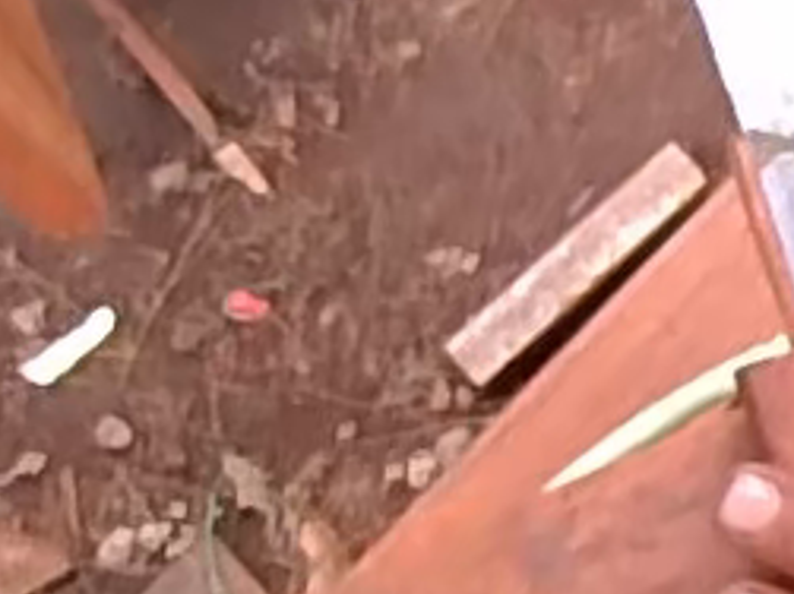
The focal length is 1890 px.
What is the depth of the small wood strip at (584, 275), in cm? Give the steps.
Edges: (459, 371), (695, 159)
True size ≈ 17.6 cm
Apparent size = √((695 - 459)² + (371 - 159)²) = 317 px
Distance from the camera = focal length × true size / apparent size = 1890 × 17.6 / 317 = 104.9 cm
